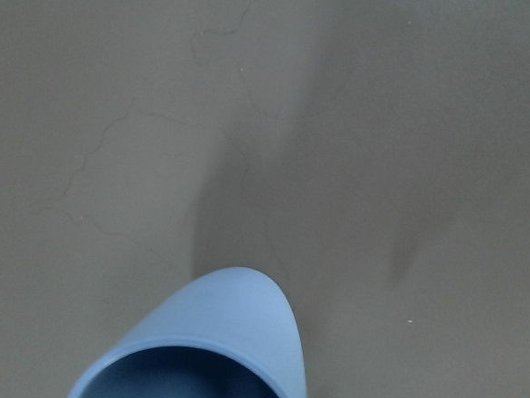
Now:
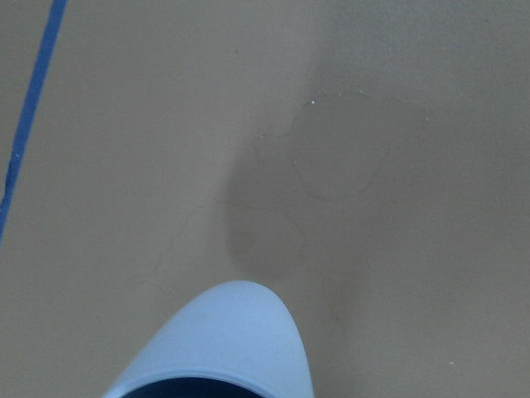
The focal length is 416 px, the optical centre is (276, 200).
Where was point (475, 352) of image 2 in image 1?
[441, 311]
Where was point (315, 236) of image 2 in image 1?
[261, 162]
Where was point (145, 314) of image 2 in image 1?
[51, 246]
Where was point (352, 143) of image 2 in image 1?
[314, 45]
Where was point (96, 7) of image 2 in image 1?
out of view
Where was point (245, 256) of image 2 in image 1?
[174, 182]
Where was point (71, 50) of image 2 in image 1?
out of view
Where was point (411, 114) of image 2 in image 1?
[391, 10]
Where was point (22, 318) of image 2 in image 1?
out of view
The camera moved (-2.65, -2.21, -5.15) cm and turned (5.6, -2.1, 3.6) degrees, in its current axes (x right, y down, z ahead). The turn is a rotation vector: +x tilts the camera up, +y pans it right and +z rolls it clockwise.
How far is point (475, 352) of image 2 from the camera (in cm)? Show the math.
Same point in image 1: (441, 311)
Lens distortion: small
With the camera's turn undone = (441, 311) rotated by (-5.6, 2.1, -3.6) degrees = (473, 346)
Parallax in y = 346 - 352 = -6 px, too small to triangulate
Depth by eye ≈ 26.8 cm
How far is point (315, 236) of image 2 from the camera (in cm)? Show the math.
Same point in image 1: (261, 162)
Lens distortion: small
With the camera's turn undone = (261, 162) rotated by (-5.6, 2.1, -3.6) degrees = (275, 203)
Parallax in x = 275 - 315 = -40 px
Pixels from centre = 275 - 276 = -1 px
Depth = (focal length · move right - pixels from centre · move ahead) / parallax = (416 · (-2.65) - (-1) · (-5.15)) / (-40) = (-1102.4 - 5.15) / (-40) = -1107.55 / (-40) = 27.7 cm
